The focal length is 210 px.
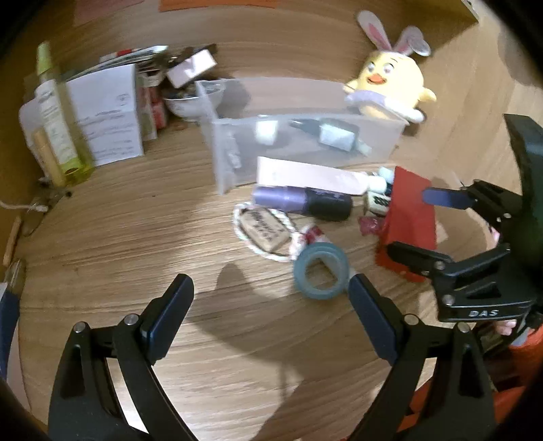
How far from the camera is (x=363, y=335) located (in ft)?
0.404

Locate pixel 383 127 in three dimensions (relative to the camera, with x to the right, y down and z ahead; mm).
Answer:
(139, -115, 215)

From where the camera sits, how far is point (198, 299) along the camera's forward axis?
13.3 cm

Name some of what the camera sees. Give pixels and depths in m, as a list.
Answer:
- bowl (190, 98): 0.245 m
- white folded leaflet (109, 115): 0.178 m
- blue tape roll (321, 271): 0.156 m

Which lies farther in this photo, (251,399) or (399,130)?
(399,130)

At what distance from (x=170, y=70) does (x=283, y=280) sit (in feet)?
1.044

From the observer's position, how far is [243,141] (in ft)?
0.539

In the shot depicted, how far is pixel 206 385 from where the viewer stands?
0.313ft

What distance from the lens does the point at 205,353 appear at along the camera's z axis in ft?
0.359

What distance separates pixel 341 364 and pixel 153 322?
0.386 ft

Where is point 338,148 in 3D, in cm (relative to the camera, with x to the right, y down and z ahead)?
(7.6, -8.1, 21.9)

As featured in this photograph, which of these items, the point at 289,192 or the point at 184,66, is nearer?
the point at 289,192

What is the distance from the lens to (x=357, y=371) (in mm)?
106

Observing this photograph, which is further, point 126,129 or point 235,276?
point 126,129

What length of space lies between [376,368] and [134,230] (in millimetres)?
230

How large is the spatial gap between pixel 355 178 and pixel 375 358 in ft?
0.567

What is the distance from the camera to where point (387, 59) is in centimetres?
26.7

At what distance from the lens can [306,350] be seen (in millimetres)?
116
